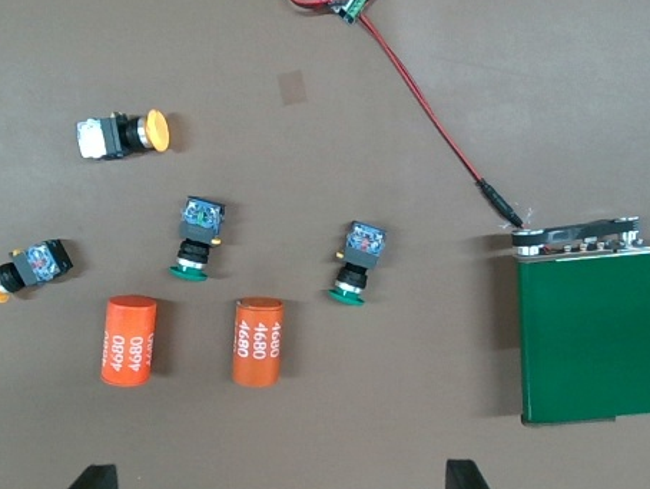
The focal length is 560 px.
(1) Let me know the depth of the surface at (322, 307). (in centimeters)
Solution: About 56.1 cm
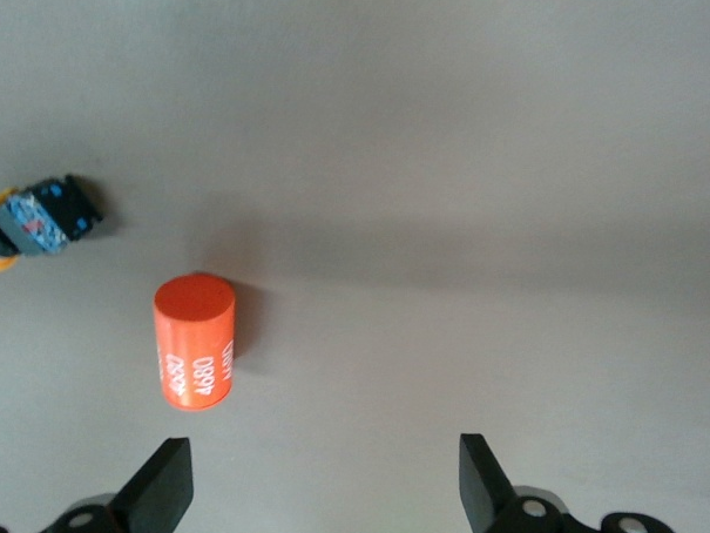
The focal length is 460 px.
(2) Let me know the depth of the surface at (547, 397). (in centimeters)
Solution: About 28.2 cm
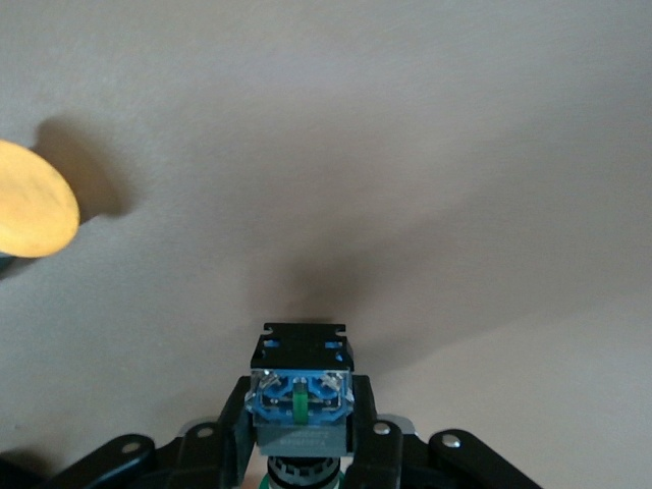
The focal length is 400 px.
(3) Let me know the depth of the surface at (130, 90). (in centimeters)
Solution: About 12.6 cm
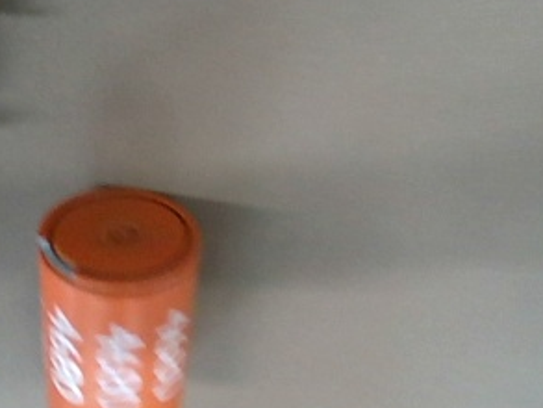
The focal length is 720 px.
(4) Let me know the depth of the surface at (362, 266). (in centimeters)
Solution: About 22.8 cm
